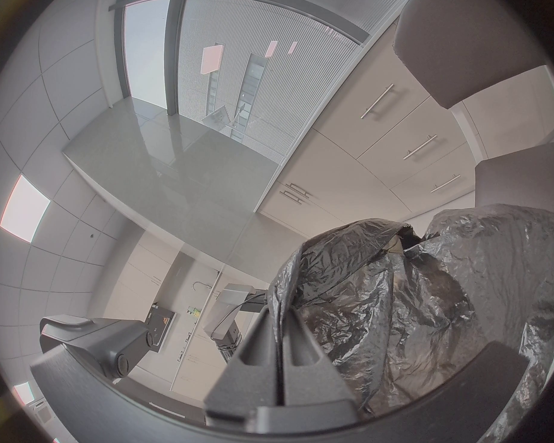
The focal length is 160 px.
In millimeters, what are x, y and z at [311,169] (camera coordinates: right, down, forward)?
(162, -242, 693)

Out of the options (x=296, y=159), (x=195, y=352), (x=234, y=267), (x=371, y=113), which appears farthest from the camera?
(x=195, y=352)

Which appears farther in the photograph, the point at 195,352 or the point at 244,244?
the point at 195,352

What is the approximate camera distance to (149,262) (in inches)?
77.41

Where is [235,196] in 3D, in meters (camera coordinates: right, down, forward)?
(-0.320, -0.193, 1.165)

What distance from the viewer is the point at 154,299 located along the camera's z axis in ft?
5.950

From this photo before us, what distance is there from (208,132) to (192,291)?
2.332 metres

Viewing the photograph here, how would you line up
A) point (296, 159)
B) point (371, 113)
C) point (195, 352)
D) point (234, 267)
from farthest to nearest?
point (195, 352) → point (234, 267) → point (296, 159) → point (371, 113)

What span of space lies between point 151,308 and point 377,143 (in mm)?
3099

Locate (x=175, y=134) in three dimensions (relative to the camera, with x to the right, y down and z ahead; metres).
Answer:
(-0.898, -0.773, 1.118)

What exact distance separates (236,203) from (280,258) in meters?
0.530

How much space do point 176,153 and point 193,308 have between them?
227.8 centimetres

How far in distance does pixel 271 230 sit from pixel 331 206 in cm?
50.0

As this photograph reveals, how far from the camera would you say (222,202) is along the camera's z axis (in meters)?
1.108

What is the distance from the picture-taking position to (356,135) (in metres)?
0.475

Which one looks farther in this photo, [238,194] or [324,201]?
[238,194]

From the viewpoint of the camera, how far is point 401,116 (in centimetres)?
34.5

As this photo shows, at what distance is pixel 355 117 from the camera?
0.424 m

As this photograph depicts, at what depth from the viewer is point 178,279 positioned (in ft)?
7.267

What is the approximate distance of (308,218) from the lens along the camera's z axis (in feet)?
3.371

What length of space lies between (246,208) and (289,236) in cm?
40.3

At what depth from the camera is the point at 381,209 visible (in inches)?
28.28
